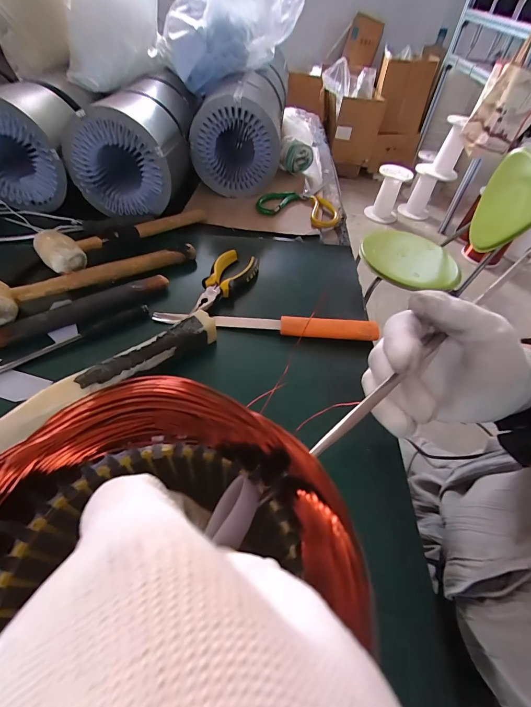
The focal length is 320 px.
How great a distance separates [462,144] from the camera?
75.51 inches

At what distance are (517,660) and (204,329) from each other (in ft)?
1.094

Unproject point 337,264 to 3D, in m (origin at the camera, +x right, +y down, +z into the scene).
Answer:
(0.111, -0.138, 0.500)

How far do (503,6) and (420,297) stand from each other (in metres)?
2.420

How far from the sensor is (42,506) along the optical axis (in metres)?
0.125

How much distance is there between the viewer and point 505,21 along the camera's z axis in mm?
1655

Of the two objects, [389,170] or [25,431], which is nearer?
[25,431]

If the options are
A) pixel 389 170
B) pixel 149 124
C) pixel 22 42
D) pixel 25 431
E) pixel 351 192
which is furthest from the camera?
pixel 351 192

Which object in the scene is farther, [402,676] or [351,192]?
[351,192]

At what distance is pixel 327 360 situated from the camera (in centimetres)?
36.7

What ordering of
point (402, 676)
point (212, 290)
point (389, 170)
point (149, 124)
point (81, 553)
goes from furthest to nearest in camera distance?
point (389, 170)
point (149, 124)
point (212, 290)
point (402, 676)
point (81, 553)

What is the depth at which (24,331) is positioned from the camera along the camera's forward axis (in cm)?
35.5

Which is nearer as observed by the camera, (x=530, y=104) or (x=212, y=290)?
(x=212, y=290)

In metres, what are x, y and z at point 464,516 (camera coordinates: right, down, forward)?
(0.175, 0.143, 0.284)

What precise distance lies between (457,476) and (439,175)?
8.617 feet

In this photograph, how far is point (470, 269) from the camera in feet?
7.587

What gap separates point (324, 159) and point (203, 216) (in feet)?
1.297

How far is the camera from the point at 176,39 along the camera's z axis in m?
0.599

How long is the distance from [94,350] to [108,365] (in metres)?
0.068

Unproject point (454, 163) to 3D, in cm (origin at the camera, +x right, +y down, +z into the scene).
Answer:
(125.8, -126.8, 215.1)

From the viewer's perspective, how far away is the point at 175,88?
0.615 m

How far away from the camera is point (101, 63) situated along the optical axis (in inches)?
23.09

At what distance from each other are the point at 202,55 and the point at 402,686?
2.859 ft
